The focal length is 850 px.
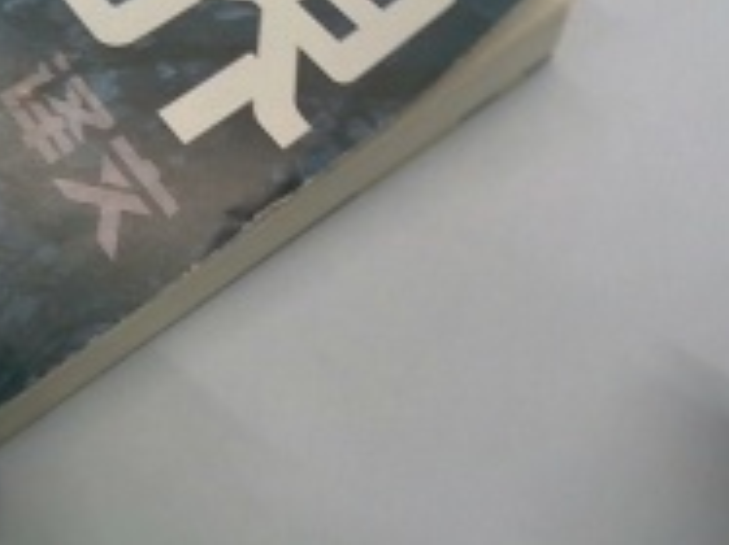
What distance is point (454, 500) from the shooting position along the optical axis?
10.1 cm

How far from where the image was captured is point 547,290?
111 millimetres

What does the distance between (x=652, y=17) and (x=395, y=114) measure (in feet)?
0.153

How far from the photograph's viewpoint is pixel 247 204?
0.105 meters

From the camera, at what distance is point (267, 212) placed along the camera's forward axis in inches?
4.13

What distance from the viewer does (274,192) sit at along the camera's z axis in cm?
10.5

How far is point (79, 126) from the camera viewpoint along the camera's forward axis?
0.109m

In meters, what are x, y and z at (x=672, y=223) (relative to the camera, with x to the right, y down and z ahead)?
(0.041, -0.007, 0.116)

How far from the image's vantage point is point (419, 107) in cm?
11.3

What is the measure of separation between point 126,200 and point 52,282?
1.4 centimetres

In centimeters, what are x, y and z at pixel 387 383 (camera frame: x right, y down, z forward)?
(0.3, 1.4, 10.5)

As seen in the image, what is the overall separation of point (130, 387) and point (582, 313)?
0.058 meters

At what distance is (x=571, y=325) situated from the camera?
0.109 m

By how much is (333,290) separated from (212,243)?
0.66 inches

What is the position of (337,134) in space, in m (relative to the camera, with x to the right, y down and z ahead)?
(-0.004, -0.018, 0.109)

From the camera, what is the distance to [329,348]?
0.347 ft

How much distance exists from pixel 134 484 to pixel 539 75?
0.079 metres

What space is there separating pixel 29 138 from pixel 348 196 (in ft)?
0.139
